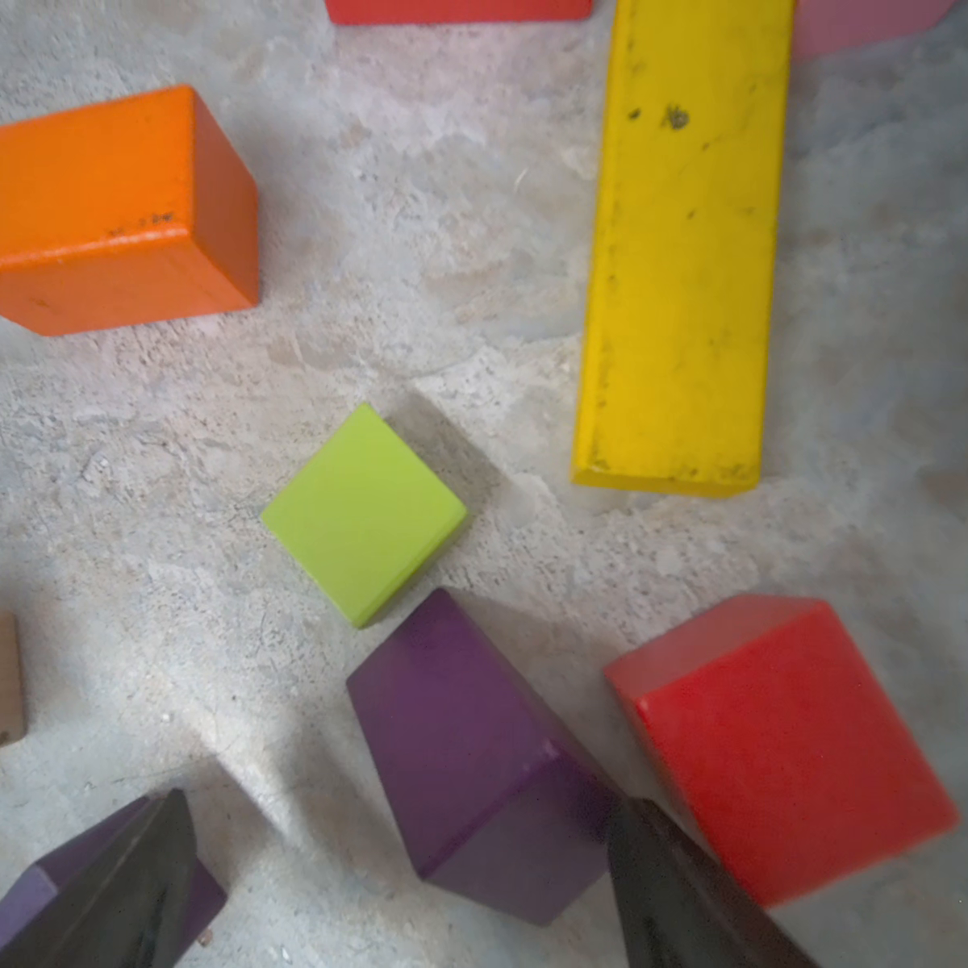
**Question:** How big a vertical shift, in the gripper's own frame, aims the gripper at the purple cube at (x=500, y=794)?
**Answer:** up by 1.5 cm

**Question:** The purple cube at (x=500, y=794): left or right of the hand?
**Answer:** right

